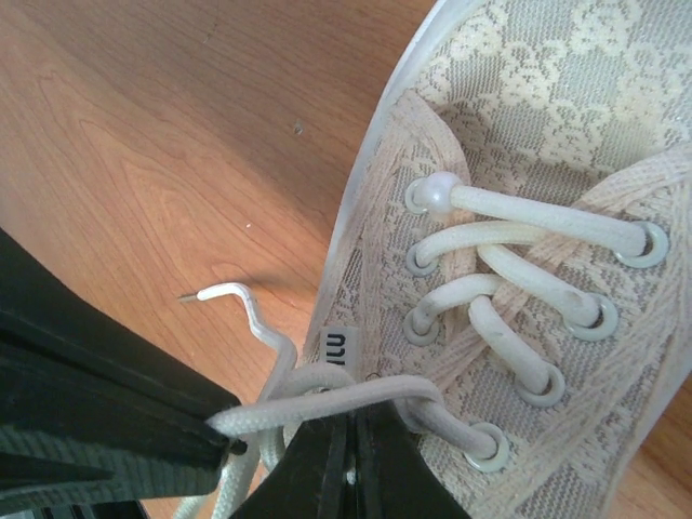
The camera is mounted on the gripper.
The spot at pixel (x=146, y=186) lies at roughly 244 mm from the camera.
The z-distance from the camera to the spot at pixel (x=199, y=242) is 216 mm.
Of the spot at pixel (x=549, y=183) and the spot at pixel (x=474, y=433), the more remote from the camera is the spot at pixel (x=549, y=183).
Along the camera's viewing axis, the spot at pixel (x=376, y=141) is 114 mm out.
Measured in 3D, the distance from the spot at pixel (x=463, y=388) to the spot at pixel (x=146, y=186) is 223 mm.
